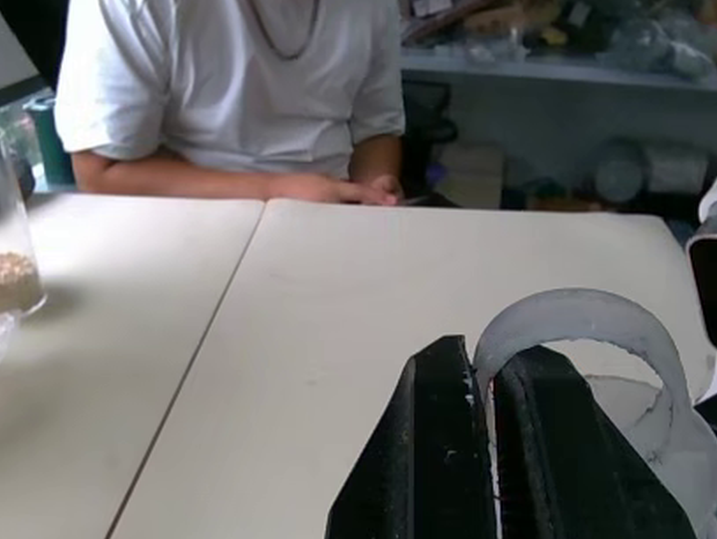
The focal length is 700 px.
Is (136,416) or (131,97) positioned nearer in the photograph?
(136,416)

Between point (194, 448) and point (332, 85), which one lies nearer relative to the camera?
point (194, 448)

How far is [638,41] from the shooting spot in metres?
1.401

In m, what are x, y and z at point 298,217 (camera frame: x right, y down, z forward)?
(-0.056, -0.049, 0.679)

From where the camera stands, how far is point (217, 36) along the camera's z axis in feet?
2.828

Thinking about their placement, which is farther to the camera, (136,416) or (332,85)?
(332,85)

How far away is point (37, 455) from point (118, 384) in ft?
0.213

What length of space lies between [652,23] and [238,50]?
0.954 m

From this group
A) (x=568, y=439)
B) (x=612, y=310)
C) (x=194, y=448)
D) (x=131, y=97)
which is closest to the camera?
(x=568, y=439)

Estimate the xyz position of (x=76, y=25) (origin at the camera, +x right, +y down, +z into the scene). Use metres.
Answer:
(-0.331, -0.288, 0.856)

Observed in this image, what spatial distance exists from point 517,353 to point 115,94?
2.776 ft

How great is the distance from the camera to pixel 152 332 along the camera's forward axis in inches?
18.83

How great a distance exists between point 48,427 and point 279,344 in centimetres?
14.6

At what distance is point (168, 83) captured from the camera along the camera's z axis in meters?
0.870

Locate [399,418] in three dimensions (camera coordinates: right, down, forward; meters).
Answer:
(0.005, 0.017, 0.077)

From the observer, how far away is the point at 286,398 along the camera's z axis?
419mm

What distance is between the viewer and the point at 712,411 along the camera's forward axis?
165 mm

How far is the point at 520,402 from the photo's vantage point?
0.075 m

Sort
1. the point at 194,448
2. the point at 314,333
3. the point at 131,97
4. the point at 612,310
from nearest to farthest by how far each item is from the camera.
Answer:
1. the point at 612,310
2. the point at 194,448
3. the point at 314,333
4. the point at 131,97

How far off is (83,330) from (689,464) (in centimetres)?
44.9

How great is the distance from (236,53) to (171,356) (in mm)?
522

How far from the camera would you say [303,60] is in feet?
2.937

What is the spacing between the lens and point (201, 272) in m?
0.550
